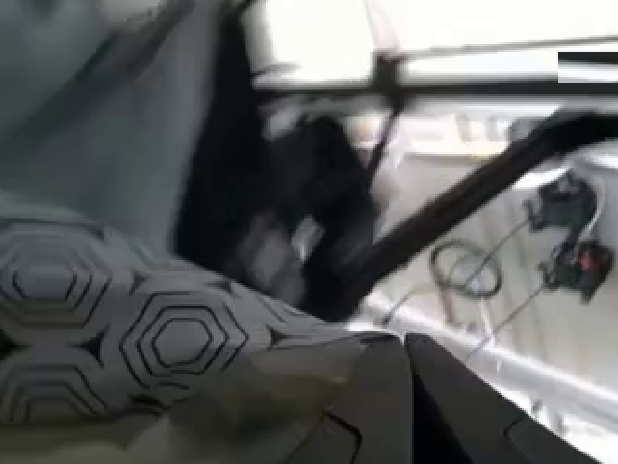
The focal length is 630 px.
**Question:** the spot at x=593, y=83 or the spot at x=534, y=395 nearer to camera
Reply in plain English.
**Answer:** Closer: the spot at x=593, y=83

**Question:** Check which of the spot at x=530, y=270 and the spot at x=499, y=66 is farther from the camera. Reply in plain English.
**Answer:** The spot at x=530, y=270 is deeper.

**Question:** How far do you reckon the spot at x=530, y=270 is from the spot at x=590, y=183? Reply in plain English.
**Answer:** approx 2.1 ft

